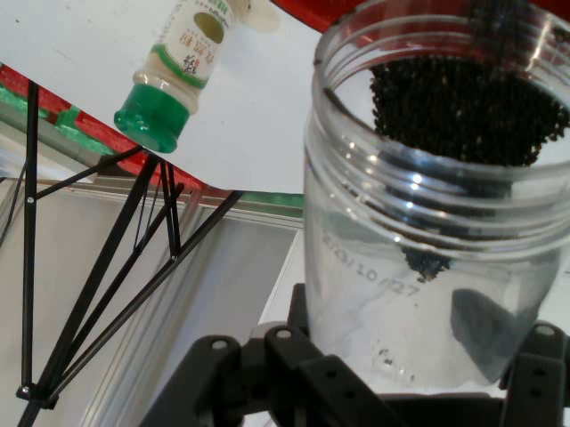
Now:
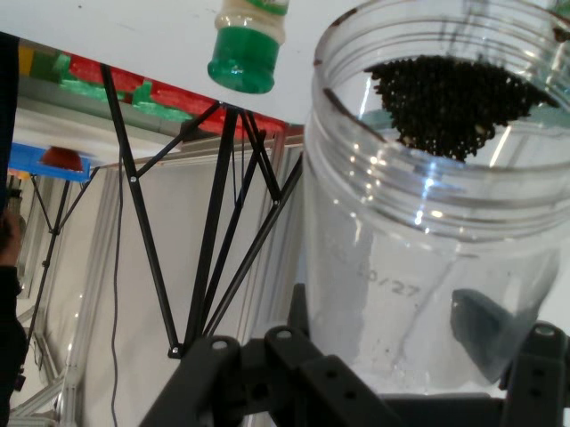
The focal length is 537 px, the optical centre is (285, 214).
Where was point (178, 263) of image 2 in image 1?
[59, 297]
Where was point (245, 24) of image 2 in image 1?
[161, 87]
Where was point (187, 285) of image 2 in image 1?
[62, 321]
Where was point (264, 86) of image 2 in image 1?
[167, 147]
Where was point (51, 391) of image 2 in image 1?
out of view
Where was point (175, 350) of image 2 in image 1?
[25, 389]
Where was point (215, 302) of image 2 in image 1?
[84, 345]
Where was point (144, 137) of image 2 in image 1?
[57, 160]
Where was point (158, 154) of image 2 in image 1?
[67, 180]
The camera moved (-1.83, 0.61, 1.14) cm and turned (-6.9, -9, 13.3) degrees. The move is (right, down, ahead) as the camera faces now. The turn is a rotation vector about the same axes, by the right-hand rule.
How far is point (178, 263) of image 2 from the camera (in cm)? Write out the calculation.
Match in image 1: (59, 297)
Lens distortion: small
Corrected for the turn = (59, 297) rotated by (6.9, 9, -13.3) degrees = (171, 267)
Shift in x = 171 - 178 = -7 px, too small to triangulate
Depth by eye ≈ 167.3 cm
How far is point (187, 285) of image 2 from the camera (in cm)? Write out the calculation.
Match in image 1: (62, 321)
Lens distortion: small
Corrected for the turn = (62, 321) rotated by (6.9, 9, -13.3) degrees = (179, 288)
Shift in x = 179 - 187 = -8 px, too small to triangulate
Depth by eye ≈ 159.7 cm
